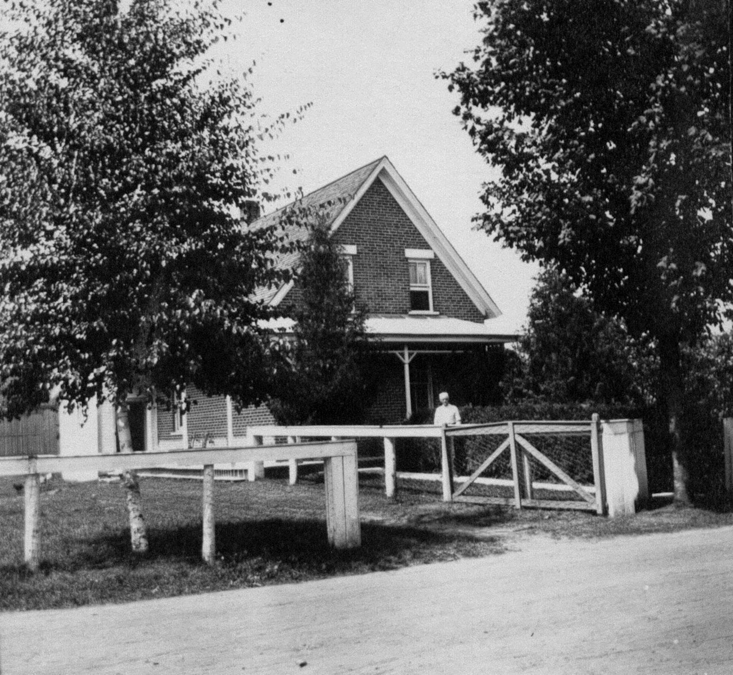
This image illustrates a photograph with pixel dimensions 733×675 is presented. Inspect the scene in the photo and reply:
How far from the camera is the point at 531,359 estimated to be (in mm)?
19078

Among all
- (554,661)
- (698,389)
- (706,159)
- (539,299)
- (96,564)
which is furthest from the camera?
(539,299)

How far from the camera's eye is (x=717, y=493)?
13461 millimetres

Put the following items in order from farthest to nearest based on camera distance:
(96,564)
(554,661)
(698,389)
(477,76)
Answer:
(698,389) > (477,76) > (96,564) > (554,661)

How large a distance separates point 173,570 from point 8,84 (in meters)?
5.14

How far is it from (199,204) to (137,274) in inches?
38.1

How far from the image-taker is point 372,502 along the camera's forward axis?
1412 cm

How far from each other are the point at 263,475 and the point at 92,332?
34.8 feet

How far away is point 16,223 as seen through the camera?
28.3 feet

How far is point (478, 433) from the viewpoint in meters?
13.5

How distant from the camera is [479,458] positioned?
49.2 feet

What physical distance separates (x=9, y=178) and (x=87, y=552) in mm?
4039

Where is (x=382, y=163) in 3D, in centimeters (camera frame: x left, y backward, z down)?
(-44, -2412, -476)

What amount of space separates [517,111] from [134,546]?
25.8 ft

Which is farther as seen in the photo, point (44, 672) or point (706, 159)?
point (706, 159)

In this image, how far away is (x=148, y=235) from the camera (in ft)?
28.9

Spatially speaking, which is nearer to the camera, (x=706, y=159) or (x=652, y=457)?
(x=706, y=159)

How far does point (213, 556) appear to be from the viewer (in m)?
8.71

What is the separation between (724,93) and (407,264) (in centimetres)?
1420

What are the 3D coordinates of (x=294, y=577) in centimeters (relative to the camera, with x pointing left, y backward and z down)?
(69, -832, 227)

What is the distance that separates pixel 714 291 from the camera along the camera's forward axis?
37.0ft

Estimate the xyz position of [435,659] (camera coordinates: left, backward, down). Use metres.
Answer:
(-0.42, -5.40, 1.98)
